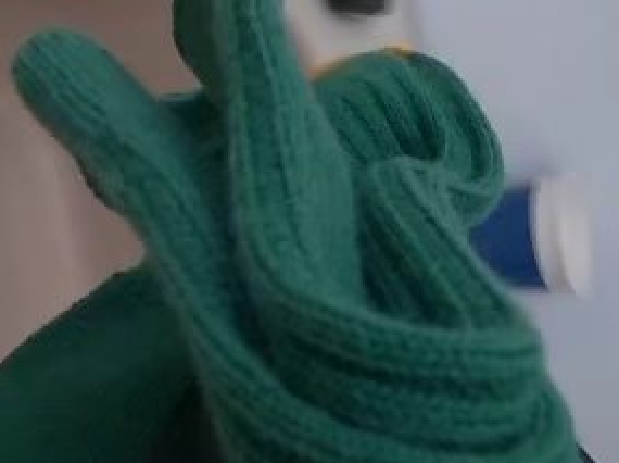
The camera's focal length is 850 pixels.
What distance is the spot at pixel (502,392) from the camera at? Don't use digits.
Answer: six centimetres
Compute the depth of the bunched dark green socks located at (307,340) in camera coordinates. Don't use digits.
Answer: six centimetres
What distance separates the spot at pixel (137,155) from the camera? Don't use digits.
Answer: seven centimetres
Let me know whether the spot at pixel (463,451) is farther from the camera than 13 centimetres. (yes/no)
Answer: no
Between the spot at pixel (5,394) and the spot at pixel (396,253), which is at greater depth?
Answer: the spot at pixel (5,394)
